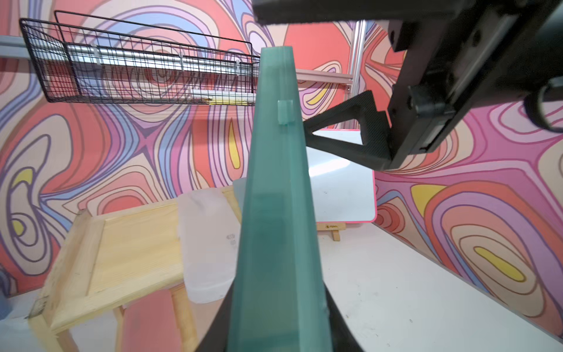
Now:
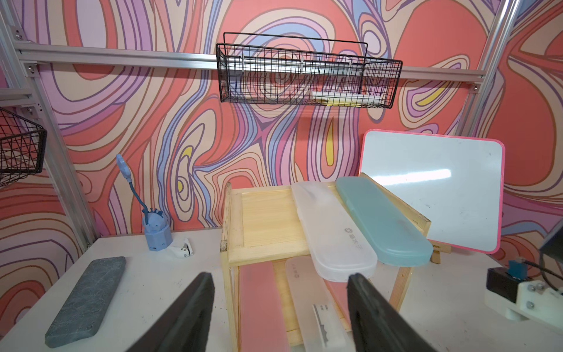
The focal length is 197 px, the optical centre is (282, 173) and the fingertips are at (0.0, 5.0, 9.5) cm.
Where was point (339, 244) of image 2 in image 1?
[217, 256]
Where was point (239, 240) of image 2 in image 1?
[81, 287]
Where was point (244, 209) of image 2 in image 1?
[103, 240]
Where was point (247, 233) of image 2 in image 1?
[99, 273]
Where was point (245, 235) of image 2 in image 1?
[95, 277]
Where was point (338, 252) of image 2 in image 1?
[215, 266]
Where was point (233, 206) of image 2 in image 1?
[84, 241]
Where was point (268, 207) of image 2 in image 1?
[142, 231]
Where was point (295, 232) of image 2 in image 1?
[175, 254]
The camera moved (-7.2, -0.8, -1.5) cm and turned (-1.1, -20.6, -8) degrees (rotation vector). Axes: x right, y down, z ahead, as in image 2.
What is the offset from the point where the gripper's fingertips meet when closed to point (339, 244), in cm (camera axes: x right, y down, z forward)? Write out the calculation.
Match in image 1: (217, 256)
Lens distortion: small
Corrected for the turn = (217, 256) rotated by (1.1, 20.6, 8) degrees = (280, 242)
Shift in x = 280 - 339 = -59 px
Pixels from centre = 280 - 282 = -2 px
Depth = (focal length * move right - pixels from centre * move ahead) / shift = (197 * (-7.2) - (-2) * (-1.5)) / (-59) = (-1418.4 - 3) / (-59) = -1421.4 / (-59) = 24.1 cm
Right of the camera ~ 6.9 cm
Down from the camera ~ 8.2 cm
Offset = (right, down, depth) - fingertips = (6.9, 8.2, 24.1) - (0.0, 5.0, 9.5) = (6.9, 3.2, 14.6) cm
Is that point where the fingertips would close? no
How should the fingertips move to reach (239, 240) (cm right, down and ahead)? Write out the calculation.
Match in image 1: (81, 287)
Lens distortion: small
Corrected for the turn = (81, 287) rotated by (1.1, 20.6, 8) degrees = (182, 238)
Shift in x = 182 - 239 = -57 px
Pixels from centre = 182 - 282 = -100 px
Depth = (focal length * move right - pixels from centre * move ahead) / shift = (197 * (-7.2) - (-100) * (-1.5)) / (-57) = (-1418.4 - 150) / (-57) = -1568.4 / (-57) = 27.5 cm
Right of the camera ~ -6.1 cm
Down from the camera ~ 8.8 cm
Offset = (right, down, depth) - fingertips = (-6.1, 8.8, 27.5) - (0.0, 5.0, 9.5) = (-6.1, 3.8, 18.0) cm
Is that point where the fingertips would close? no
